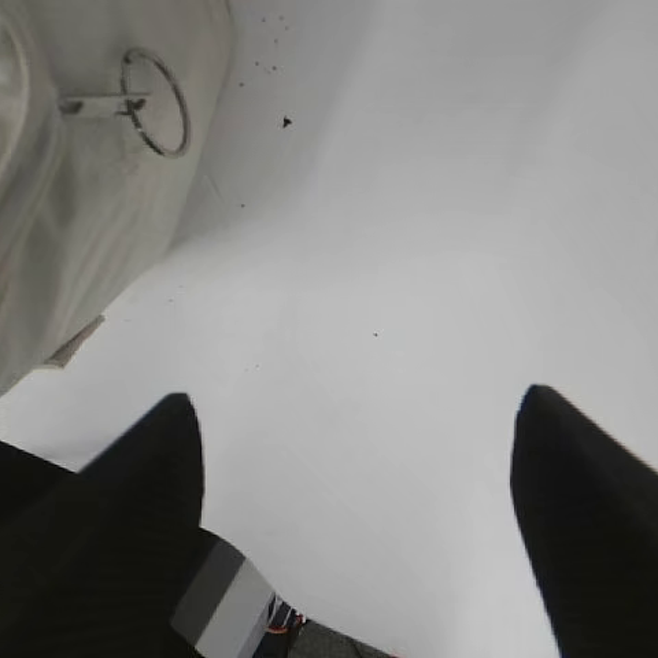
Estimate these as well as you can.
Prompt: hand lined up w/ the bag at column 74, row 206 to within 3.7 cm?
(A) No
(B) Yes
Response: A

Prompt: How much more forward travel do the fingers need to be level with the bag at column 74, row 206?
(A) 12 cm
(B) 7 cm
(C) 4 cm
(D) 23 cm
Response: B

